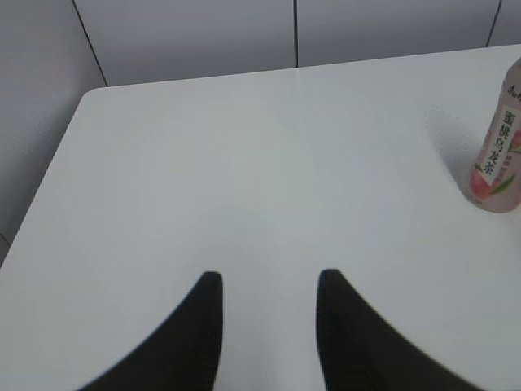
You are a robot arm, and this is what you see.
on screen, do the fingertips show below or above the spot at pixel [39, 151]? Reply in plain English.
In the 2D image, the fingertips are below the spot at pixel [39, 151].
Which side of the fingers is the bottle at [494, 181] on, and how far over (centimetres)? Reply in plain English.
Lining my fingers up with the bottle at [494, 181] takes a sideways move of 24.0 cm to the right.
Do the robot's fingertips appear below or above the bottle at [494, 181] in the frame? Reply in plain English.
In the frame, the robot's fingertips are below the bottle at [494, 181].
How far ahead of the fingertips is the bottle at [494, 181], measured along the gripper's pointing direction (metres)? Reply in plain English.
Along the gripper's pointing direction, the bottle at [494, 181] lies ahead of the fingertips by 0.297 m.
